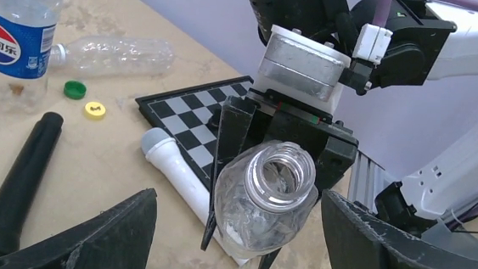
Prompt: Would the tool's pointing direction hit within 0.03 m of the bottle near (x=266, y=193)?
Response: yes

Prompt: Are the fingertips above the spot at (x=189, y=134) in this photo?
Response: No.

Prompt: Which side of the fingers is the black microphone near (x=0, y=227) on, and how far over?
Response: About 0.231 m to the left, I think.

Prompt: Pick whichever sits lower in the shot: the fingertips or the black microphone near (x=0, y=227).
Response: The black microphone near (x=0, y=227) is lower in the shot.

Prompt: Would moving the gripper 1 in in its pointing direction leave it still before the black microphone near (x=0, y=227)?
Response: yes

